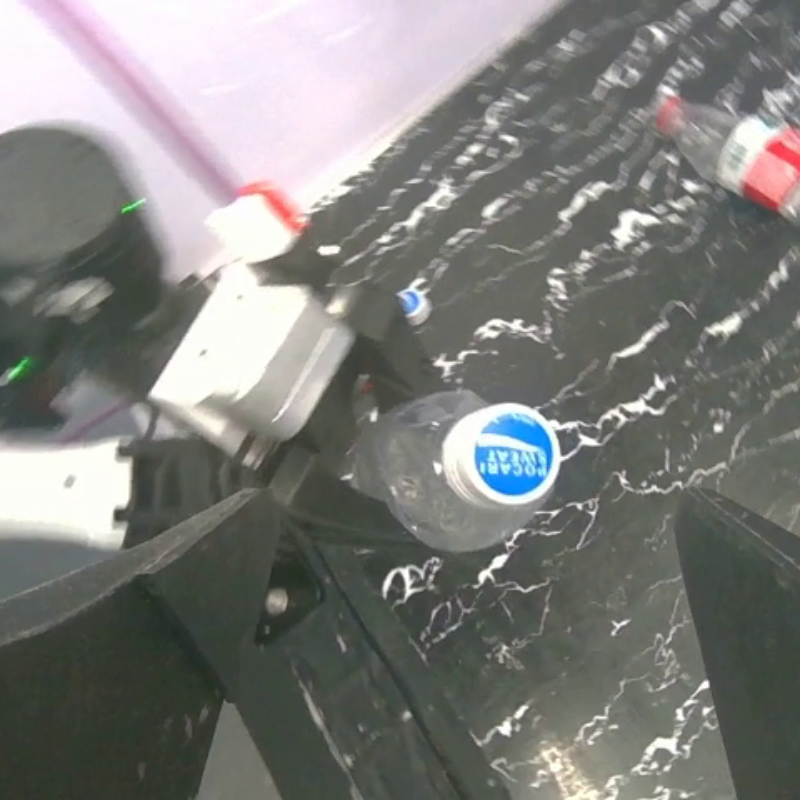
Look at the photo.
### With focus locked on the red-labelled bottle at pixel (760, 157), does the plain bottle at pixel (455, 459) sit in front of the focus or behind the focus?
in front of the focus

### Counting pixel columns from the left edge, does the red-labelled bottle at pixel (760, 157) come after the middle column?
yes

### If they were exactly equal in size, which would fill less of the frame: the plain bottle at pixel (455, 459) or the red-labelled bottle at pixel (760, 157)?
the red-labelled bottle

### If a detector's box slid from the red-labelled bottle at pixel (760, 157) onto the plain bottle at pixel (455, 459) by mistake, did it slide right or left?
left

